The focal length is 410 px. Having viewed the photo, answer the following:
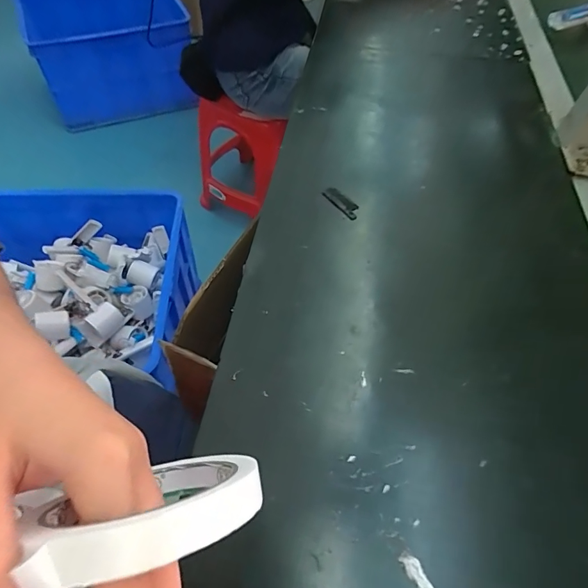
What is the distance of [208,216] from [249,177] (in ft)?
1.851

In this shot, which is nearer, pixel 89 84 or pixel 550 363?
pixel 550 363

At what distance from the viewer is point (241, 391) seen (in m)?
0.285

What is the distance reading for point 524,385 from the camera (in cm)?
29.0

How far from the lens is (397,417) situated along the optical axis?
0.904 feet

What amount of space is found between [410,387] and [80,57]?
1.851m

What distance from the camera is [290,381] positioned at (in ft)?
0.952

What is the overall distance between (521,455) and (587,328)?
0.396 ft

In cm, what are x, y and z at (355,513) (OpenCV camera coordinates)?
(3.7, 13.1, 24.3)

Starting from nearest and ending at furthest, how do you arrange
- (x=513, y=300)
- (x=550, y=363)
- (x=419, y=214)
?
1. (x=550, y=363)
2. (x=513, y=300)
3. (x=419, y=214)

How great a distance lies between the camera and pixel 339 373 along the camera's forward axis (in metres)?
0.293

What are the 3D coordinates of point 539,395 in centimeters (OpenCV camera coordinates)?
(17.2, 7.1, 28.6)

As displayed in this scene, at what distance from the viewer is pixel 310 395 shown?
11.13 inches

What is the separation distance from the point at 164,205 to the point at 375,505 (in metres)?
0.938

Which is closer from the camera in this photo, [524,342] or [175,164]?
[524,342]

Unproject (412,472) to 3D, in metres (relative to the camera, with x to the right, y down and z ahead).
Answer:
(0.074, 0.112, 0.255)

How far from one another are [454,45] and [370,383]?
0.553 meters

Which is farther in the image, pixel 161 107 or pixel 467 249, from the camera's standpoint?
pixel 161 107

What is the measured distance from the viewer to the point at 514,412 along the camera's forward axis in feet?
0.913

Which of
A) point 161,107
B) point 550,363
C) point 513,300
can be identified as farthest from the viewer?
point 161,107

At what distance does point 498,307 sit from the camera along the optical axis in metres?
0.334

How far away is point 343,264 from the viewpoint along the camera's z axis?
13.82 inches

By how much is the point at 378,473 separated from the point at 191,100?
1.732 meters
